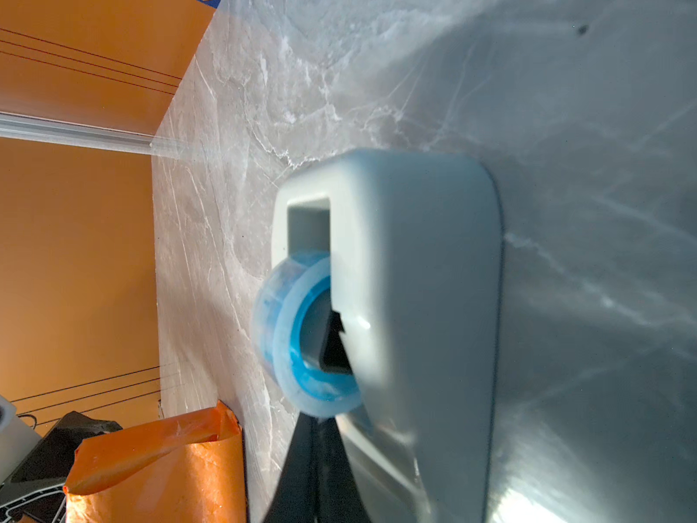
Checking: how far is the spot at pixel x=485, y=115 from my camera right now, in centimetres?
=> The depth is 9.4 centimetres.
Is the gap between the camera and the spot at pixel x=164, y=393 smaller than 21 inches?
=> No.
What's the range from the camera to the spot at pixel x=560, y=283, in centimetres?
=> About 8.4 centimetres from the camera.
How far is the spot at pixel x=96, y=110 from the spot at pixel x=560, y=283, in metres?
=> 0.836 metres
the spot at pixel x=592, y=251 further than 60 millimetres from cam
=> Yes.
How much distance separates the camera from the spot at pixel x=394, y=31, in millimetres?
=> Estimated at 117 millimetres.
